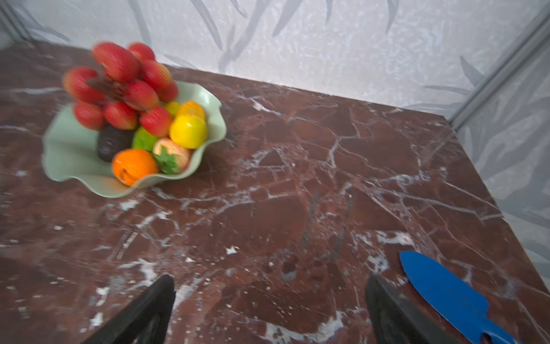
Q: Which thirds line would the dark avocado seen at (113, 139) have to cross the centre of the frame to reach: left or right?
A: right
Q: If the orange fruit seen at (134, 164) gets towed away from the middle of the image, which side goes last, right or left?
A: right
